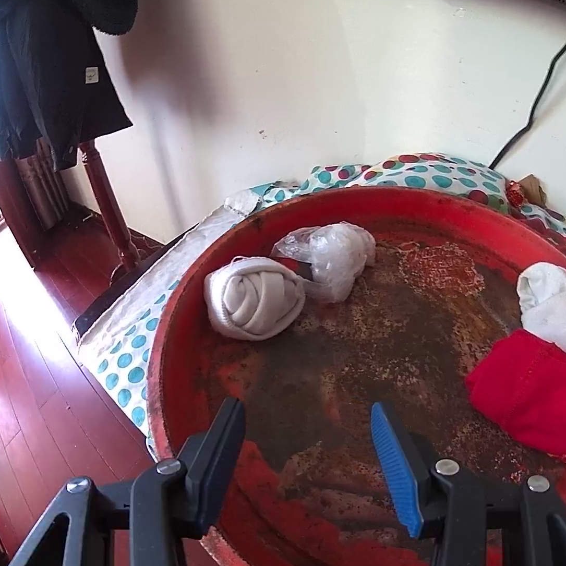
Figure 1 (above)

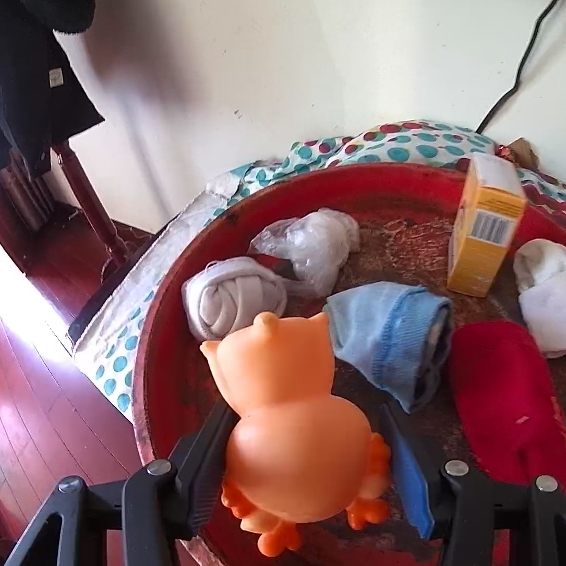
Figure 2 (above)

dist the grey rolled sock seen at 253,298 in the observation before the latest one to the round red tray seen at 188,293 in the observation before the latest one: 4.6 centimetres
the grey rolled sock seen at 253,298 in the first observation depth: 17.6 centimetres
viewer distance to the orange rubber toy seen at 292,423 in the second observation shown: 9.0 centimetres
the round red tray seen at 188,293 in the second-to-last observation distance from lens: 18.9 centimetres
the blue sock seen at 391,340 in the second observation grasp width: 4.9 centimetres
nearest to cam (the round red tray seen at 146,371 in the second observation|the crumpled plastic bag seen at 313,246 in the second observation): the round red tray
